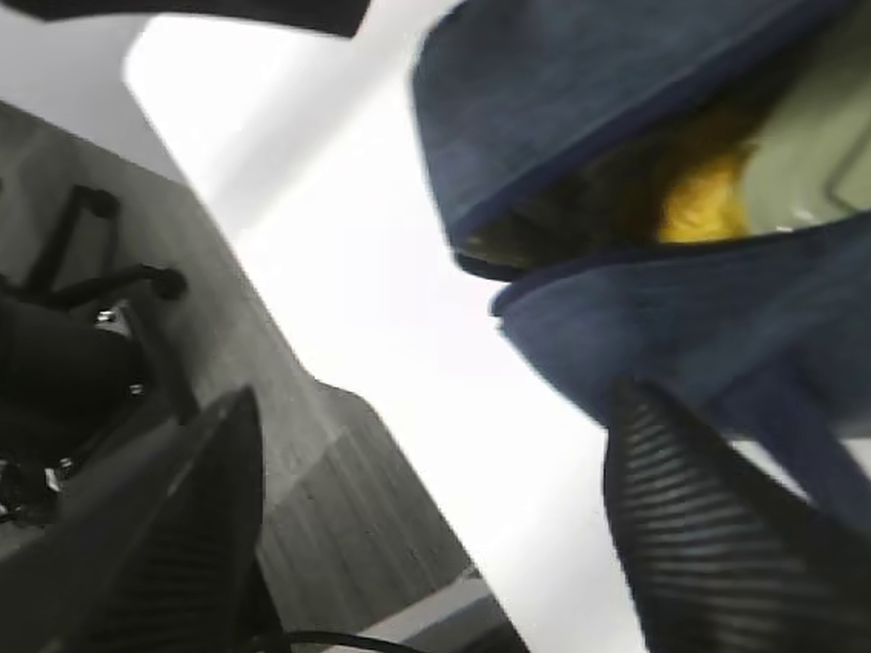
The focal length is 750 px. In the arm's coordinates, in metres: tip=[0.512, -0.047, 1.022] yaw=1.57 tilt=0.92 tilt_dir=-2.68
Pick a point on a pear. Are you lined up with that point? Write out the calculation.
Pear: at (702, 195)
Going straight down, the gripper lands at: (723, 512)
Gap right in the image ≈ 0.024 m (measured in the arm's xy plane; from this camera angle, the point appears left of the landing spot)
Gap up in the image ≈ 0.105 m
Image right, in the arm's axes = (cos(yaw), sin(yaw)) = (cos(1.57), sin(1.57)) = (0.001, 1.000)
Image up, in the arm's axes = (-sin(yaw), cos(yaw)) = (-1.000, 0.001)
Move = gap right * image right + gap up * image up = 0.024 * (0.001, 1.000) + 0.105 * (-1.000, 0.001) = (-0.105, 0.024) m
Goal = tip + move = (0.512, -0.047) + (-0.105, 0.024) = (0.407, -0.023) m
Length of the move = sqrt((-0.105)^2 + 0.024^2) = 0.108 m
Lined up (within 0.02 m)? 0.108 >= 0.02, so no
